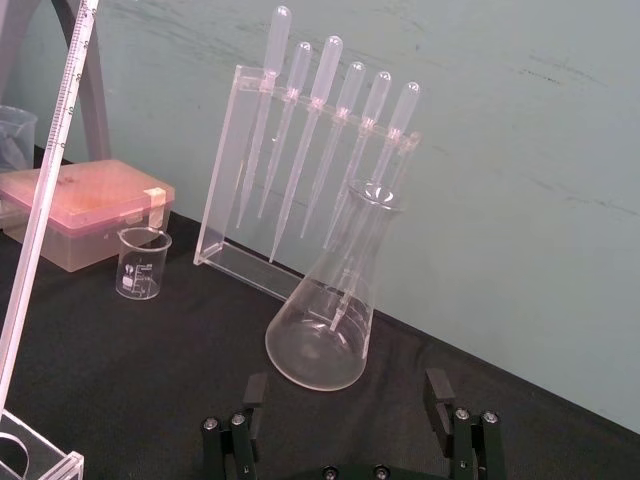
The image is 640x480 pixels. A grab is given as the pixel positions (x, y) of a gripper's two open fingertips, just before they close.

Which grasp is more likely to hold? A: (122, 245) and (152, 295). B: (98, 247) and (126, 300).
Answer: A

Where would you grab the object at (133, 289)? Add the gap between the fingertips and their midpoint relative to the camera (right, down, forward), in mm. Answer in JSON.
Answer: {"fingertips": [[100, 264], [179, 271]], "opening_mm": 61, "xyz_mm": [-153, 18, 328]}

